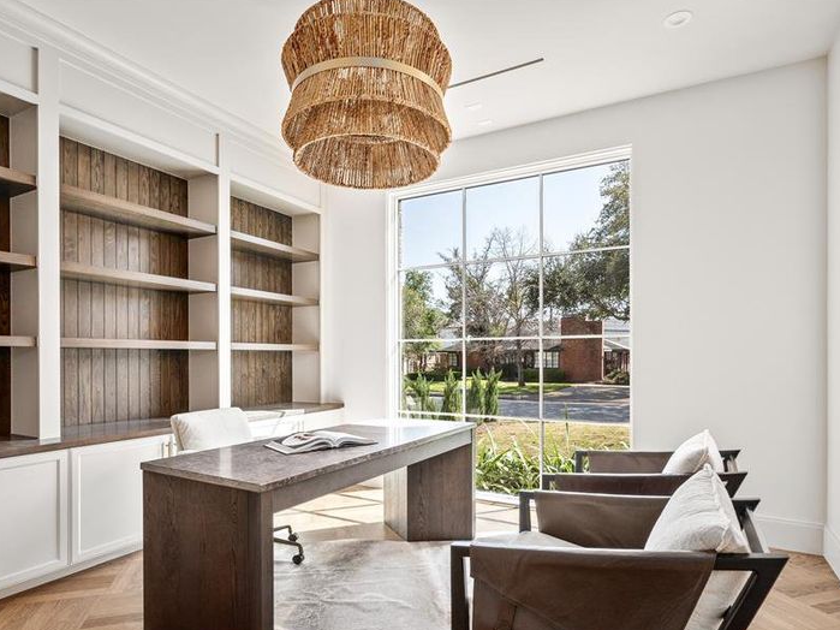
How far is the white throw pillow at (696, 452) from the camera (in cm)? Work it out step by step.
Endpoints: (662, 469), (724, 469)
Physical size ≈ 24.3 cm
Size in pixels = 724 − 662 = 62 px
Focal length ≈ 570 px
Distance = focal length × physical size ÷ size in pixels = 570 × 24.3 ÷ 62 = 223.4 cm
